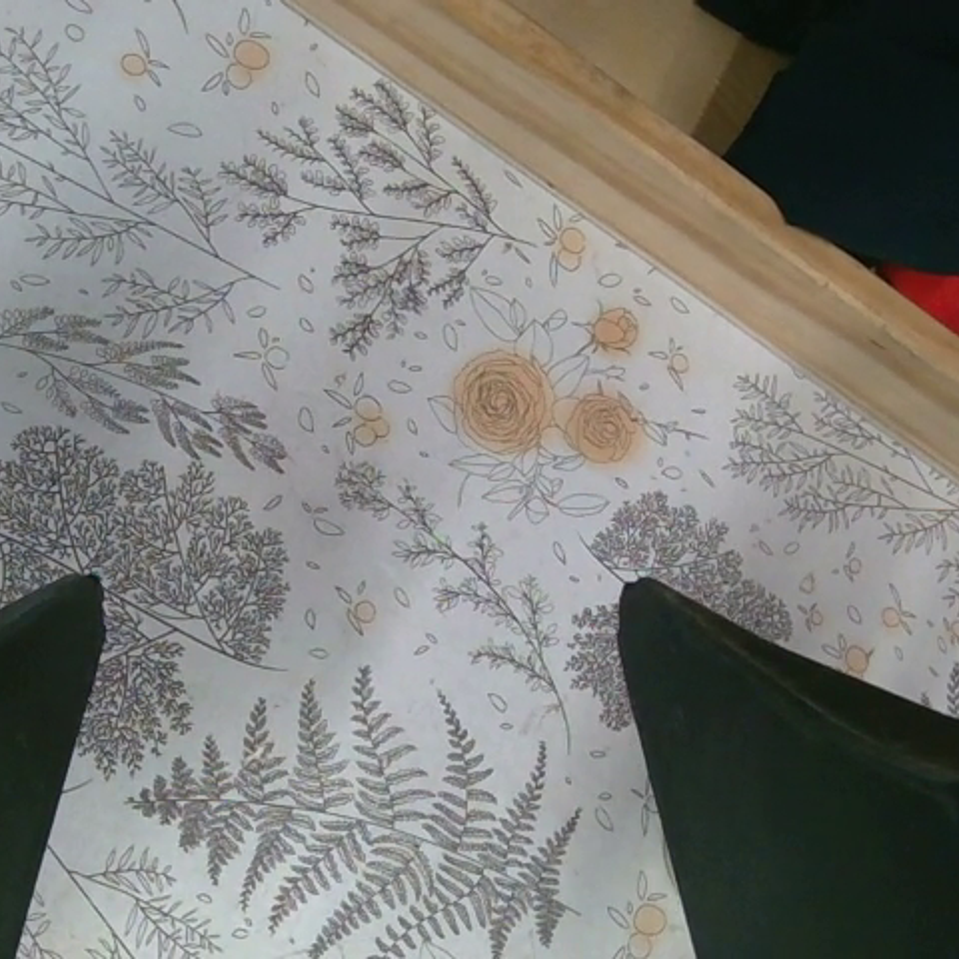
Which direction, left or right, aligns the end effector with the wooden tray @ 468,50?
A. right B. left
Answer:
A. right
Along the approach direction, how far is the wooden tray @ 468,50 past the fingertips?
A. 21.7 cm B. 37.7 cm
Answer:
A. 21.7 cm
